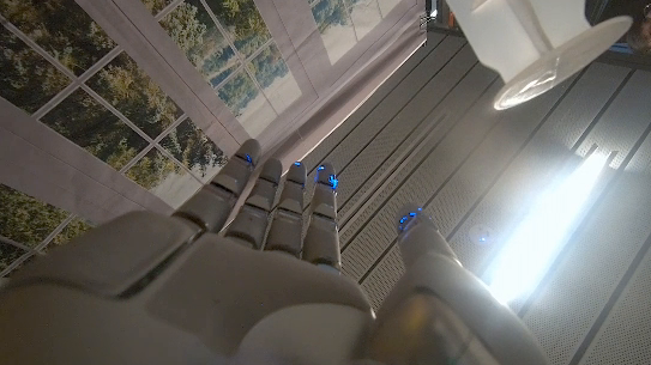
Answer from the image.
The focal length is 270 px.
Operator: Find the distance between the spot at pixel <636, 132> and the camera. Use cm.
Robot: About 136.4 centimeters.
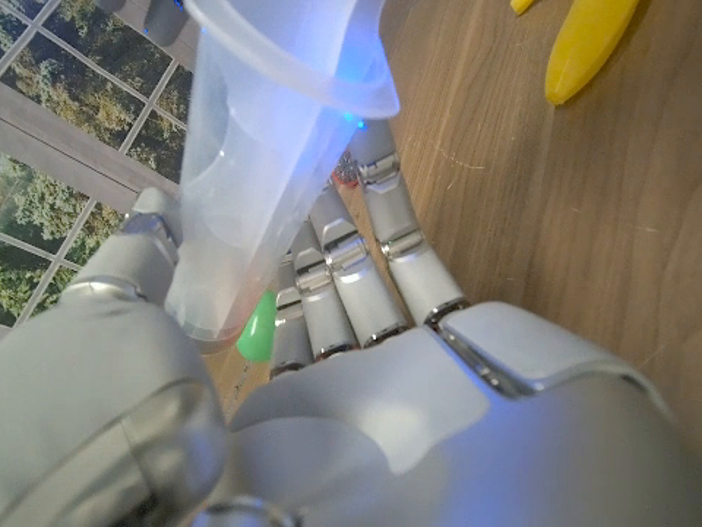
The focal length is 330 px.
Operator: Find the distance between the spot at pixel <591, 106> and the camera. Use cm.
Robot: About 22.4 centimeters.
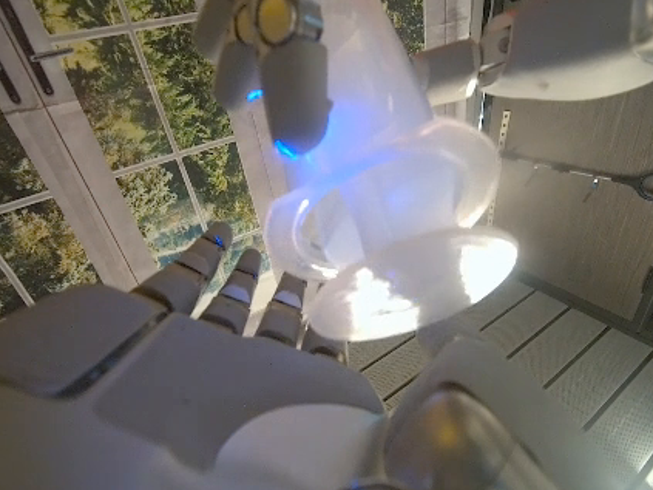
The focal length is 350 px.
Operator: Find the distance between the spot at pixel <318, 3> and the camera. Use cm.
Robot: About 7.8 centimeters.
